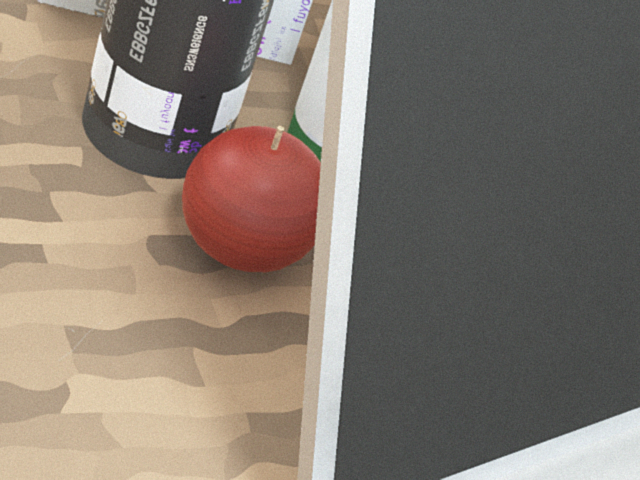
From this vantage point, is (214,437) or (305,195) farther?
(305,195)

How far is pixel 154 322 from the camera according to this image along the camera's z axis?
582 mm

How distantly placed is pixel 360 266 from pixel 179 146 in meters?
0.182

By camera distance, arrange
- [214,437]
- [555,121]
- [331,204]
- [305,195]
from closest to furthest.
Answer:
[331,204]
[555,121]
[214,437]
[305,195]

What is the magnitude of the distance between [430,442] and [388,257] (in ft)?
0.268

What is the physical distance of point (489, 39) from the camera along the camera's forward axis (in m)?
0.469

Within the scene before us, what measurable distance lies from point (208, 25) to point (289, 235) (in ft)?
0.289

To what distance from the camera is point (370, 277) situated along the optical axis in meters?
0.477

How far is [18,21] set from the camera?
0.695 meters

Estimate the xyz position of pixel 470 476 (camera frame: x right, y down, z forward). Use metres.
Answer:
(0.054, 0.085, 0.547)

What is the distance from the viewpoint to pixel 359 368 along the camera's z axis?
1.609 feet

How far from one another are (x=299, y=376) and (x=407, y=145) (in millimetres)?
148

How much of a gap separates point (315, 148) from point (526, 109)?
0.191 metres

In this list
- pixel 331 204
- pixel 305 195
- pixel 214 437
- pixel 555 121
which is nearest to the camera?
pixel 331 204

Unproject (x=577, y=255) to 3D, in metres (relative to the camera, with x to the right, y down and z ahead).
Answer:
(0.091, 0.005, 0.534)

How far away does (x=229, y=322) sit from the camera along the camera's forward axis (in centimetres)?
59.4

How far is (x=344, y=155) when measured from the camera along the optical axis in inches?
17.80

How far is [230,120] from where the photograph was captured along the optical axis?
64.3 cm

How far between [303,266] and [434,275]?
5.57 inches

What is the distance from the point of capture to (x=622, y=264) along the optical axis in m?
0.552

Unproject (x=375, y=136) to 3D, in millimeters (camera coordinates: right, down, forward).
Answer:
(17, -31, 456)

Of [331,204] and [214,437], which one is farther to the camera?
[214,437]

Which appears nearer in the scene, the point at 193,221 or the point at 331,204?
the point at 331,204
